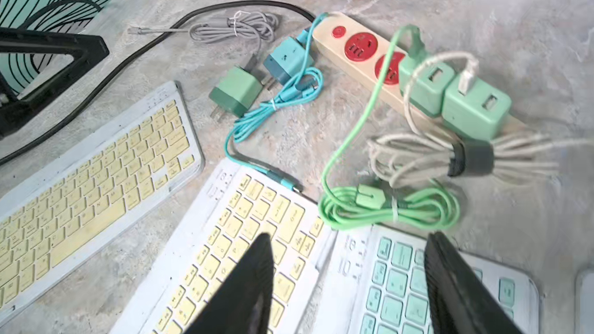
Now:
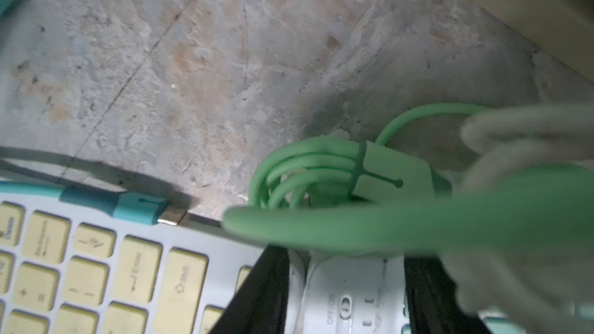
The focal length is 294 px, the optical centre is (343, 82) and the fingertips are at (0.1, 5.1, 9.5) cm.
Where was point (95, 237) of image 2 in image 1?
[270, 192]
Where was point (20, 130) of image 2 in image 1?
[257, 152]
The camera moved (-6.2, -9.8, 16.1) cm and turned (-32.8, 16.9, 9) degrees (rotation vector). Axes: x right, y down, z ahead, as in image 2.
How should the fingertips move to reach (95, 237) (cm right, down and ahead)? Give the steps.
Same point in image 1: (270, 192)
Lens distortion: small
Corrected for the turn = (270, 192) rotated by (32.8, -16.9, -9) degrees = (180, 38)
Disparity in y = 38 - 237 = -199 px
Pixels from centre = 38 - 82 = -44 px
Depth = (focal length * move down - pixels from centre * move ahead) / disparity = (294 * (-9.8) - (-44) * 16.1) / (-199) = (-2881.2 - (-708.4)) / (-199) = -2172.8 / (-199) = 10.9 cm
Right of the camera: about -9.3 cm
Down from the camera: about 5.4 cm
Offset = (right, down, depth) - fingertips = (-9.3, 5.4, 10.9) - (0.1, 5.1, 9.5) = (-9.4, 0.3, 1.4) cm
Between the fingers? no
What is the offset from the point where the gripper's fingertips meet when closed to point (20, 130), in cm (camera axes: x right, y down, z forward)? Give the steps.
Same point in image 1: (257, 152)
Lens distortion: small
Corrected for the turn = (257, 152) rotated by (32.8, -16.9, -9) degrees = (146, -1)
Disparity in y = -1 - 130 = -131 px
Pixels from centre = -1 - 82 = -83 px
Depth = (focal length * move down - pixels from centre * move ahead) / disparity = (294 * (-9.8) - (-83) * 16.1) / (-131) = (-2881.2 - (-1336.3)) / (-131) = -1544.9 / (-131) = 11.8 cm
Right of the camera: about -13.1 cm
Down from the camera: about 1.8 cm
Offset = (right, down, depth) - fingertips = (-13.1, 1.8, 11.8) - (0.1, 5.1, 9.5) = (-13.2, -3.3, 2.3) cm
Between the fingers? no
